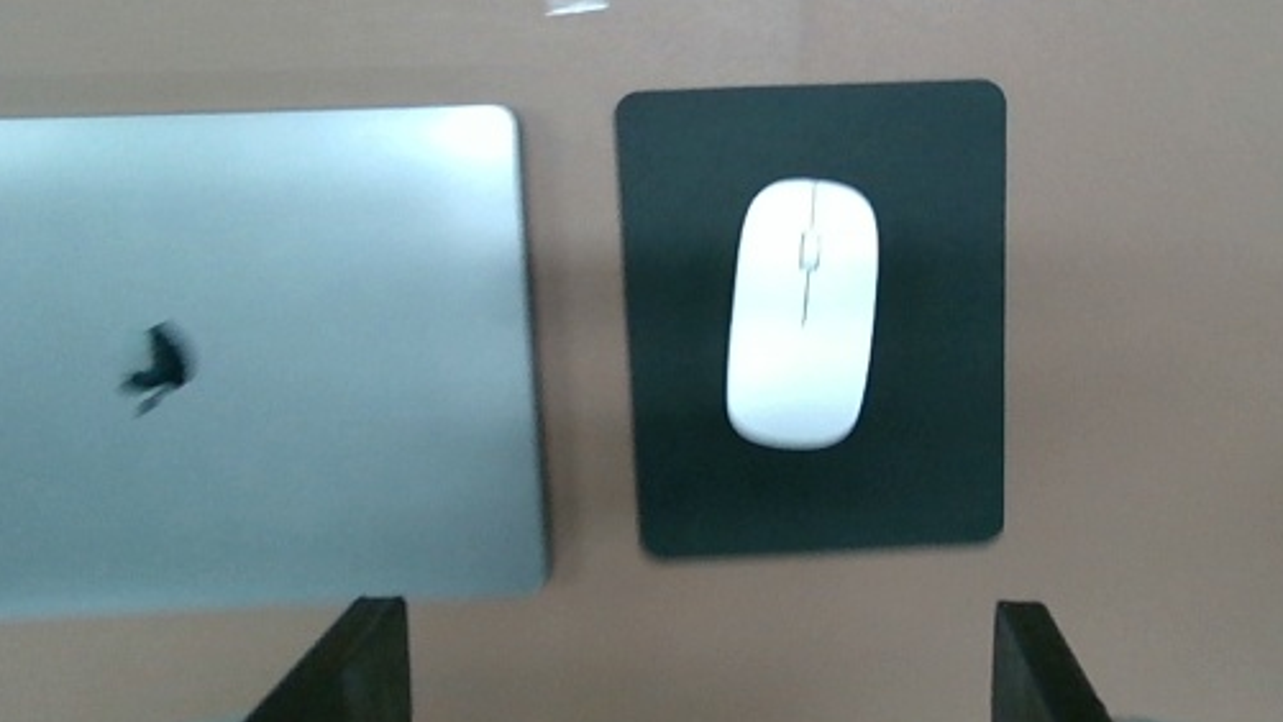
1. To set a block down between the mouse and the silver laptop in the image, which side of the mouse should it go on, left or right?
left
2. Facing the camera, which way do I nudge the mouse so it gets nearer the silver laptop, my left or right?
right
